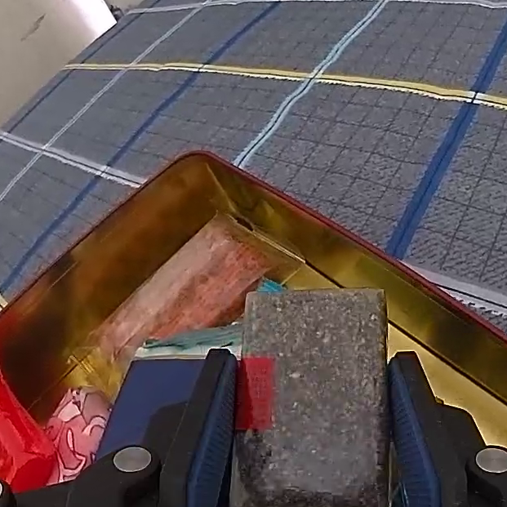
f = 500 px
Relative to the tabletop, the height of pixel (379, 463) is 2 inches.
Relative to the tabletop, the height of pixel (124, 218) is 2 inches.
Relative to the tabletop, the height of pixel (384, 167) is 0 inches.
